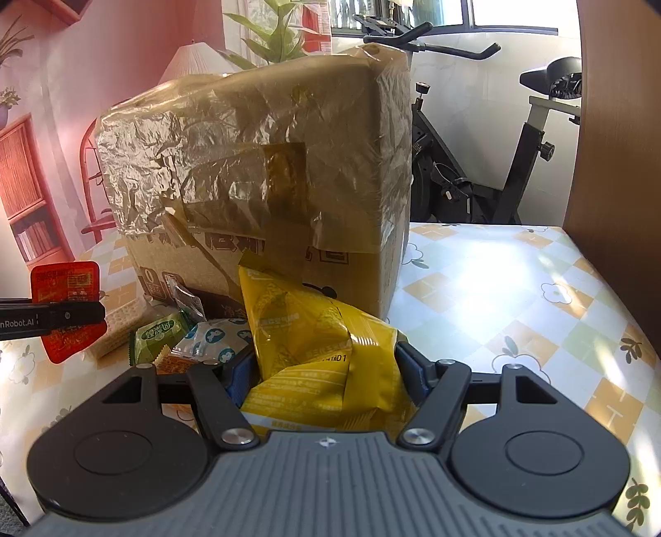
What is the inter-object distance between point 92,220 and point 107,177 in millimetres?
708

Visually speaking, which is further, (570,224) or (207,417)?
(570,224)

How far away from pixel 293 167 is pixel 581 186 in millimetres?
461

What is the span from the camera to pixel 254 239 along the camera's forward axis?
0.707 feet

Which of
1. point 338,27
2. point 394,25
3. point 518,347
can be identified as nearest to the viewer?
point 518,347

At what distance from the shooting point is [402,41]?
693 millimetres

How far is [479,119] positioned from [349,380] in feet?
4.231

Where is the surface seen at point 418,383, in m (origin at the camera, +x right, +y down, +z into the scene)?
(0.030, 0.037, 0.096)

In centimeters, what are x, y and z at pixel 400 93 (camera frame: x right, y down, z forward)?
(5.3, -13.0, 19.3)

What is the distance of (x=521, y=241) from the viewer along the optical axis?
380 mm

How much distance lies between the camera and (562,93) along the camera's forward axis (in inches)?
19.81

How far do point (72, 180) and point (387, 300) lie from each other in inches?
37.35

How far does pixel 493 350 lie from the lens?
0.229 m

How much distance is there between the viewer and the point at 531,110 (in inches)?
24.10

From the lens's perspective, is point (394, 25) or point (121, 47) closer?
point (121, 47)

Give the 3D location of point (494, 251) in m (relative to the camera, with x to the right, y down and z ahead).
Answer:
(0.219, -0.028, 0.363)

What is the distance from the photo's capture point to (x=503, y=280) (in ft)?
1.008

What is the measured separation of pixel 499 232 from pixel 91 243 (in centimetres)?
106.6

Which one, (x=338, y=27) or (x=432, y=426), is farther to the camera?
(x=338, y=27)

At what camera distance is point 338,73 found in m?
0.137

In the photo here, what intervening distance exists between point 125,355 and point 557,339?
1.383ft

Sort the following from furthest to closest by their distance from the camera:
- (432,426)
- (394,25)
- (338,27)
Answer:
(338,27)
(394,25)
(432,426)

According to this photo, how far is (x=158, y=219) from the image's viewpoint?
0.246m
